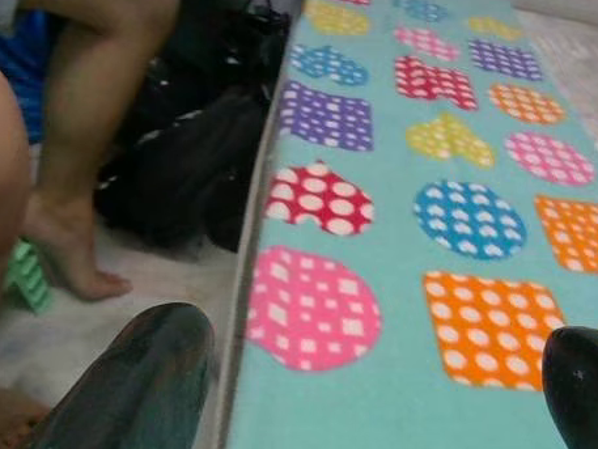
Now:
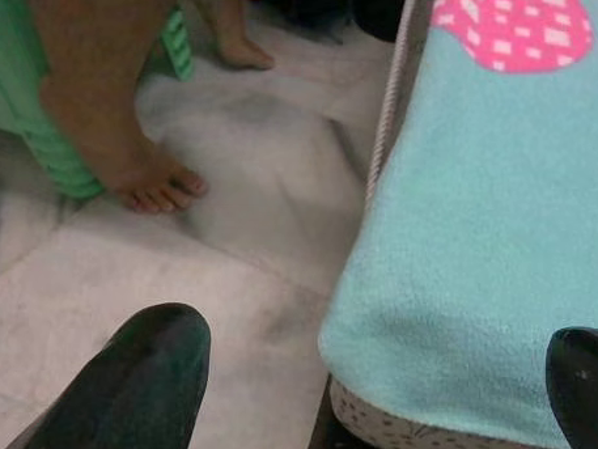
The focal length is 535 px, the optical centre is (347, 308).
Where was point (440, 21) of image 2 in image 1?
[252, 336]
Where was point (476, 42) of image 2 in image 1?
[285, 346]
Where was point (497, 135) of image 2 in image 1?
[308, 440]
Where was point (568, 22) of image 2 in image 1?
[361, 310]
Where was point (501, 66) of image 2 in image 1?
[308, 365]
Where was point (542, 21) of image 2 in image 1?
[340, 313]
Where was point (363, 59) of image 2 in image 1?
[217, 272]
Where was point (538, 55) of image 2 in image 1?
[338, 349]
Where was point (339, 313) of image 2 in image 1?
out of view
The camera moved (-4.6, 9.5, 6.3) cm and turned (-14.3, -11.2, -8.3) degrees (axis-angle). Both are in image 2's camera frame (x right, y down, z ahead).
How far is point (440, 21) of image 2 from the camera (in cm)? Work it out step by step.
In image 1: (252, 336)
Lens distortion: small
Without the rotation = (252, 336) rotated by (14.3, 11.2, 8.3) degrees = (364, 195)
Parallax in y = 195 - 21 = 174 px
Pixels from centre = 195 - 308 = -113 px
Depth = (focal length × move down - pixels from centre × move ahead) / parallax = (535 × 9.5 - (-113) × 6.3) / 174 = (5082.5 - (-711.9)) / 174 = 5794.4 / 174 = 33.3 cm
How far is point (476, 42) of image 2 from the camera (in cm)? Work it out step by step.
In image 1: (285, 346)
Lens distortion: small
Without the rotation = (285, 346) rotated by (14.3, 11.2, 8.3) degrees = (395, 210)
Parallax in y = 210 - 42 = 168 px
Pixels from centre = 210 - 308 = -98 px
Depth = (focal length × move down - pixels from centre × move ahead) / parallax = (535 × 9.5 - (-98) × 6.3) / 168 = (5082.5 - (-617.4)) / 168 = 5699.9 / 168 = 33.9 cm
